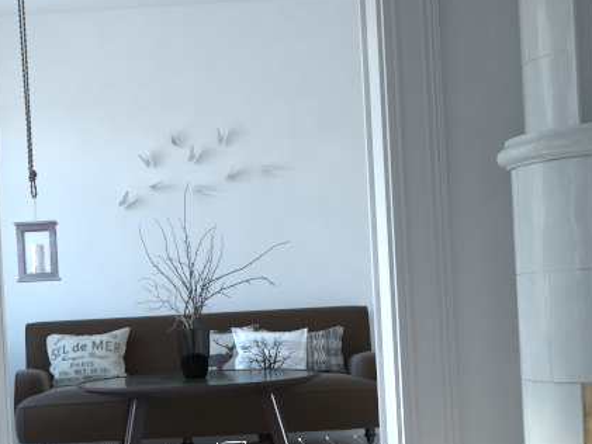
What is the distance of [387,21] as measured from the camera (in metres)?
4.06

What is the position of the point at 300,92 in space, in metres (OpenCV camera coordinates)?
(0.02, -0.82, 8.10)

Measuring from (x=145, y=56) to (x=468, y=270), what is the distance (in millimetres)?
4403

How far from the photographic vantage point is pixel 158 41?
8.04 m

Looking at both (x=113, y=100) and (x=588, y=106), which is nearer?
(x=588, y=106)

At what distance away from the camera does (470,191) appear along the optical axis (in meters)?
4.10

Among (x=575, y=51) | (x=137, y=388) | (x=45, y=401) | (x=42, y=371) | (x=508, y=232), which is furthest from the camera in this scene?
(x=42, y=371)

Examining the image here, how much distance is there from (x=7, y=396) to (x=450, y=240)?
5.16ft

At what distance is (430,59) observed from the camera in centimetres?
405

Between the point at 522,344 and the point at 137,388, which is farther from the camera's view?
the point at 137,388

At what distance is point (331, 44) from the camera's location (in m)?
8.13

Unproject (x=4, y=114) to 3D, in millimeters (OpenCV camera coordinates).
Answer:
(-1866, -696, 7934)

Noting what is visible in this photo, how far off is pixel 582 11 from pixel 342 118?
4.45 meters

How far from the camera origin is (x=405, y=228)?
4.01 m

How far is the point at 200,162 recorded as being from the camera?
8015 millimetres

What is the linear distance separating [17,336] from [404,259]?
4427 millimetres

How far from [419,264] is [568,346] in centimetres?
60

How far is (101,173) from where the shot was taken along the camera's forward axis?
26.1 feet

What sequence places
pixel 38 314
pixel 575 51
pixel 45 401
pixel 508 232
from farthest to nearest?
pixel 38 314 → pixel 45 401 → pixel 508 232 → pixel 575 51

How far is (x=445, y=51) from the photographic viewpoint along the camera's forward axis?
13.5 ft

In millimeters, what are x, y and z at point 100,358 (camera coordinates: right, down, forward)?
(-1171, 822, 7398)

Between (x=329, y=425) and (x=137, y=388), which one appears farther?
(x=329, y=425)

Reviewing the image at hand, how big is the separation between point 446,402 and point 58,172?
4.51 meters
